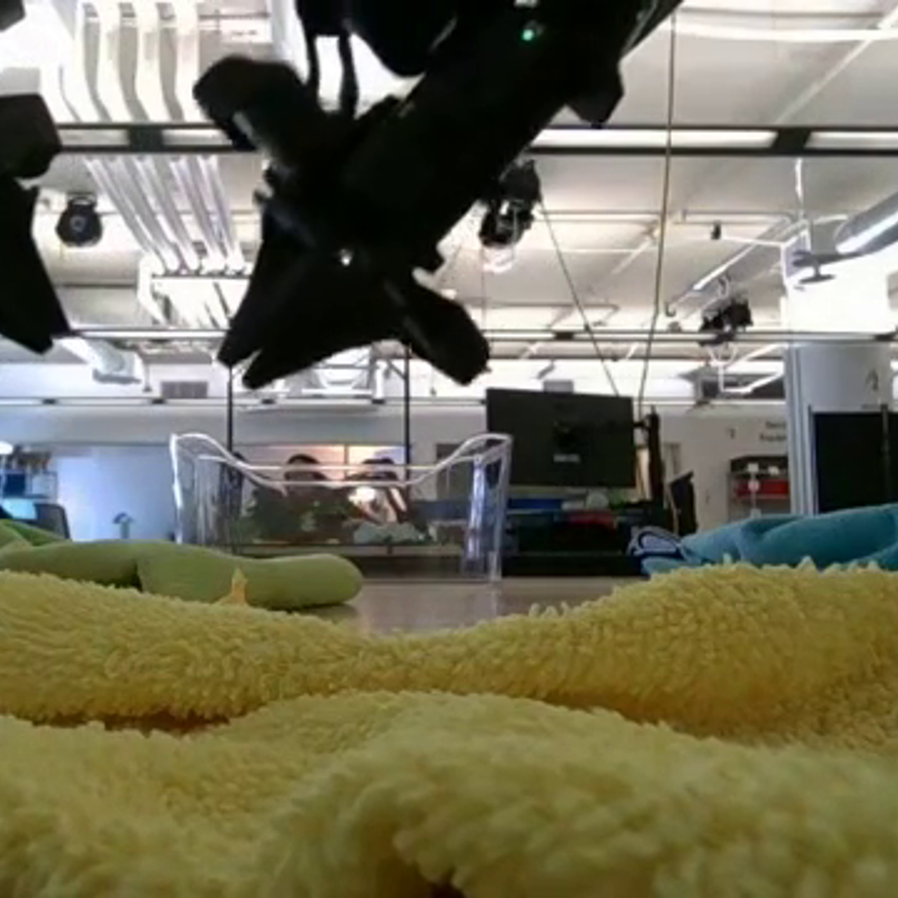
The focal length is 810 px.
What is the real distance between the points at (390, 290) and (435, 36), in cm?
11.6
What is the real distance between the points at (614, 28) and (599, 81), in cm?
3.7
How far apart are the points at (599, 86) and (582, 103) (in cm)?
1.9
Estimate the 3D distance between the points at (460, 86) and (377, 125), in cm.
4.7
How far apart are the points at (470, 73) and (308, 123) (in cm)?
9.0
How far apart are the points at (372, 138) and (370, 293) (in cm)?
6.8
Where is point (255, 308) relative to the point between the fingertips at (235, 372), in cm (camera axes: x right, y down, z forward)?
1.1, -2.8, -1.6
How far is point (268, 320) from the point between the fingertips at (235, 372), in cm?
3.5
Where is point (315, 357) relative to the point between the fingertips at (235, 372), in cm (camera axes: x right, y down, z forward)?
3.7, -0.7, -0.2
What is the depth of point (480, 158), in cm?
35.7
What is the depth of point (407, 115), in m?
0.356
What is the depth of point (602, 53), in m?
0.363
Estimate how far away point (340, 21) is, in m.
0.383
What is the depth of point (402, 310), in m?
0.399
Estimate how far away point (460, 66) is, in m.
0.354
